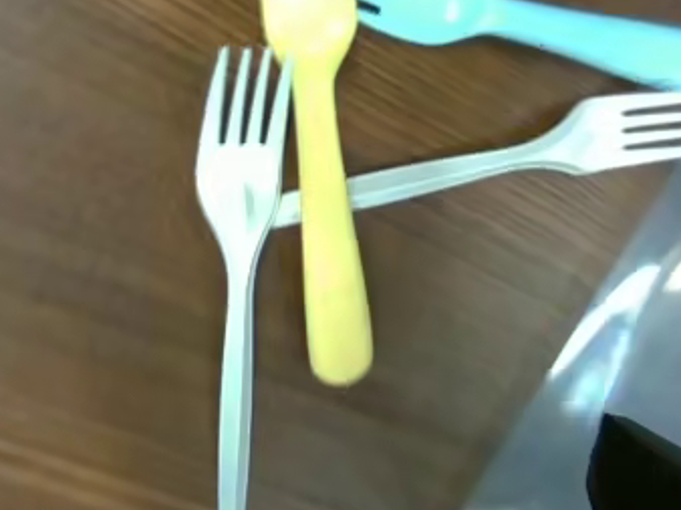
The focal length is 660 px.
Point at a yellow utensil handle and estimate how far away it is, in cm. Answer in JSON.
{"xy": [337, 319], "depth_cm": 21.1}
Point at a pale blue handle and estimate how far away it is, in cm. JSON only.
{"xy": [673, 57], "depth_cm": 22.2}
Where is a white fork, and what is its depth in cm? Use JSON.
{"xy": [597, 142], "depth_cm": 22.6}
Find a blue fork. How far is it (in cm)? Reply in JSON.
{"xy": [428, 3], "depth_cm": 19.9}
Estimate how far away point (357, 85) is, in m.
0.207
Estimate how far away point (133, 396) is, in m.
0.213
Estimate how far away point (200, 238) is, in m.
0.206
